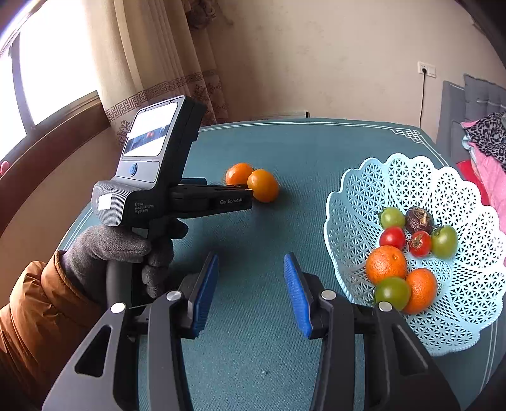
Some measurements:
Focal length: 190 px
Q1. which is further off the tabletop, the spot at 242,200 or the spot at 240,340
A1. the spot at 242,200

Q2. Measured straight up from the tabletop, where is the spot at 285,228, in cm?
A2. 0.0 cm

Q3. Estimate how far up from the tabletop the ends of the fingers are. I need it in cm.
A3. 5.7 cm

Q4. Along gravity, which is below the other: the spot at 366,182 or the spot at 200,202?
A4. the spot at 366,182

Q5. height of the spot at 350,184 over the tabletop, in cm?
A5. 4.5 cm

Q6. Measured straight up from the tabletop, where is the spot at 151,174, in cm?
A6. 11.6 cm

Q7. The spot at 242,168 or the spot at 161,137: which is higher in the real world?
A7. the spot at 161,137

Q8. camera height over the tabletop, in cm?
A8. 17.2 cm

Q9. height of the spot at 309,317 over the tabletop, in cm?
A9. 8.9 cm

